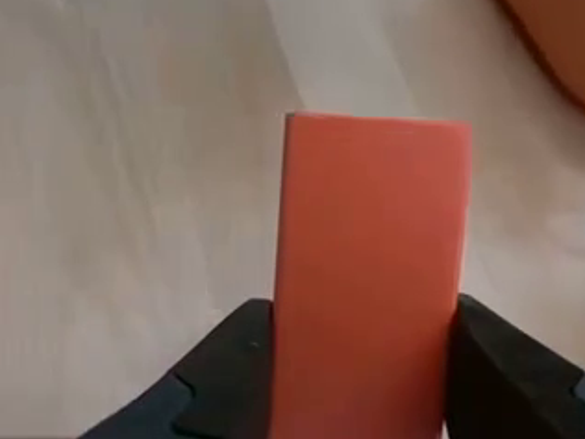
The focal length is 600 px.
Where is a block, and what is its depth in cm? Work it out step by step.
Location: (374, 169)
Opposite edges: (274, 293), (457, 306)
Apparent size = √((457 - 274)² + (306 - 293)²) = 183 px
Actual size ≈ 2.8 cm
Depth = focal length · actual size / apparent size = 600 · 2.8 / 183 = 9.2 cm
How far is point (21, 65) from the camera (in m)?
0.19
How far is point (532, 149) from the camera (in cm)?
23.6
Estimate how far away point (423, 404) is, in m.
0.09
